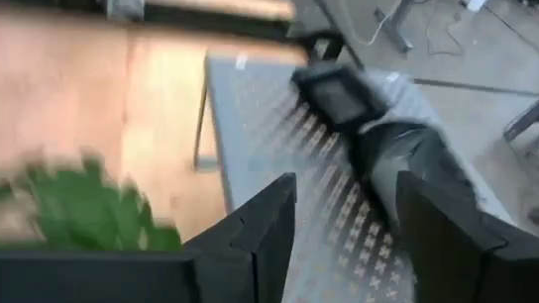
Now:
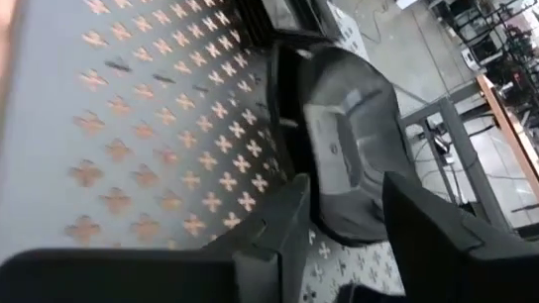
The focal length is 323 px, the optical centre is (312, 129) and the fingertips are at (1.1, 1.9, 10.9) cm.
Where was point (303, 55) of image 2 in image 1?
[364, 136]
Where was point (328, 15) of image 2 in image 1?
[378, 92]
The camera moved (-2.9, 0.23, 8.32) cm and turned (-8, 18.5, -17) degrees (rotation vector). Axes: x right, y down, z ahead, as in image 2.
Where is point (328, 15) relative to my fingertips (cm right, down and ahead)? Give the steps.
Same point in image 1: (378, 92)
Lens distortion: small
Corrected for the turn = (378, 92) rotated by (8, -18.5, 17) degrees = (289, 52)
Parallax in x = 289 − 328 = -39 px
Pixels from centre = 289 − 312 = -23 px
Depth = (focal length × move right − pixels from centre × move ahead) ÷ parallax = (323 × (-2.9) − (-23) × 8.32) ÷ (-39) = (-936.7 − (-191.36)) ÷ (-39) = -745.34 ÷ (-39) = 19.1 cm
Right of the camera = (x − centre x) × depth ÷ focal length = (328 − 312) × 19.1 ÷ 323 = 0.9 cm
Down from the camera = (y − centre y) × depth ÷ focal length = (15 − 129) × 19.1 ÷ 323 = -6.7 cm
Offset = (right, down, depth) − fingertips = (0.9, -6.7, 19.1) − (1.1, 1.9, 10.9) = (-0.2, -8.6, 8.2) cm
Would closing now pinch that exact spot? no
